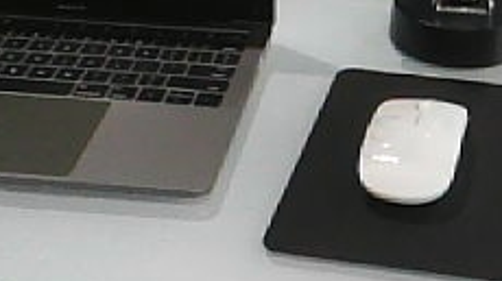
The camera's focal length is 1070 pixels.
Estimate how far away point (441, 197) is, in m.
0.63
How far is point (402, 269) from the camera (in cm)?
58.0
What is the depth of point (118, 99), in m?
0.71
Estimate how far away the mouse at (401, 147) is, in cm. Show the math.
Actual span: about 5.8 cm
Opposite edges: (363, 138), (456, 161)
Span in pixels = sqrt((456 - 363)^2 + (161 - 138)^2) = 96 px
Depth = focal length * actual span / span in pixels = 1070 * 5.8 / 96 = 64.6 cm
